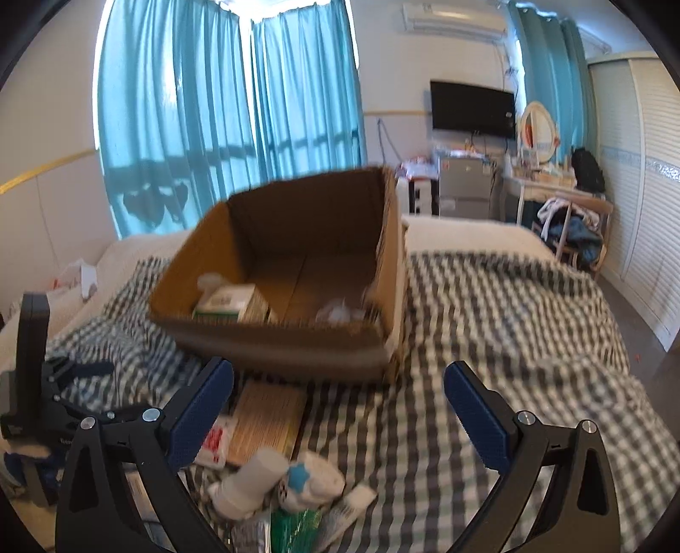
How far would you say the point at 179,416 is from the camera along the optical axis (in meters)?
0.06

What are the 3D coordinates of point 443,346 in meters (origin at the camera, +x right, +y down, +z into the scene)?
(0.108, 0.064, 0.258)

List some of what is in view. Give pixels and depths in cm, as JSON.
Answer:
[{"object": "loose clutter", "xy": [272, 477], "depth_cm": 17.2}]

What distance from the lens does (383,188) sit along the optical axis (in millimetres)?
303

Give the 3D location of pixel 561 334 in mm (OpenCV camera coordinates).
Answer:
(269, 61, 232)

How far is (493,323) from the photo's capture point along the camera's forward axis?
27.4cm

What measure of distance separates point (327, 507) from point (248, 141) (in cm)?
224.2

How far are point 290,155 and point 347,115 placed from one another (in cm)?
59.5

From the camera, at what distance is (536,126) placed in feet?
4.38

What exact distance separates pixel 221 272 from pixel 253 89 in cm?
215.4

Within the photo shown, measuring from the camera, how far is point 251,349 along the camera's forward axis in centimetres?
21.3

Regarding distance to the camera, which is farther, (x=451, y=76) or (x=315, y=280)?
(x=451, y=76)

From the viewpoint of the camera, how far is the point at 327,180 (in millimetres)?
314

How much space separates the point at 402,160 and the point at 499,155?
809mm

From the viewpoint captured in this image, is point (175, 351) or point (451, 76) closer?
point (175, 351)

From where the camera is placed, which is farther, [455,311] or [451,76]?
[451,76]

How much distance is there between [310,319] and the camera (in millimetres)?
352

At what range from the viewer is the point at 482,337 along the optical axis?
0.25 meters
